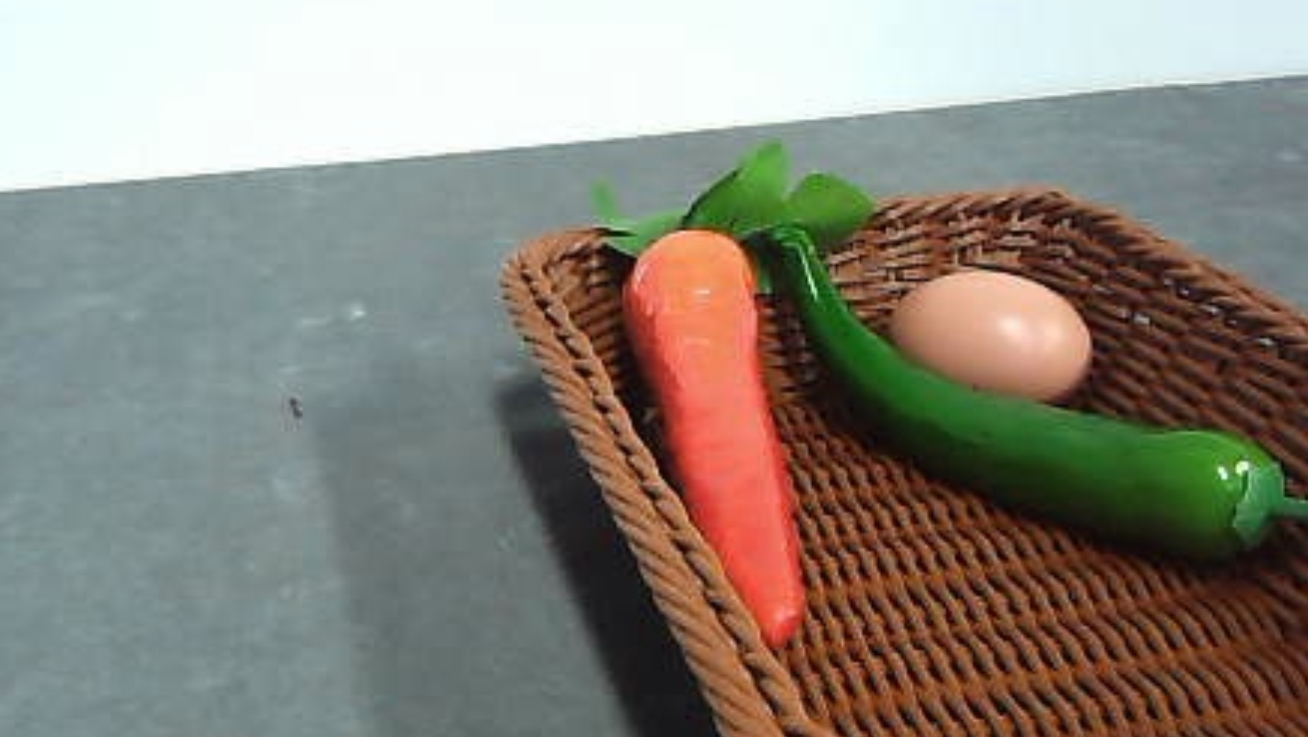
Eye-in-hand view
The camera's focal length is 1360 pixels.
- the egg at (x=989, y=328) z-depth (cm): 40.4
- longest side of the egg at (x=989, y=328) (cm): 5.7
- larger camera distance the green pepper at (x=1195, y=492) or the red-orange carrot at (x=689, y=289): red-orange carrot
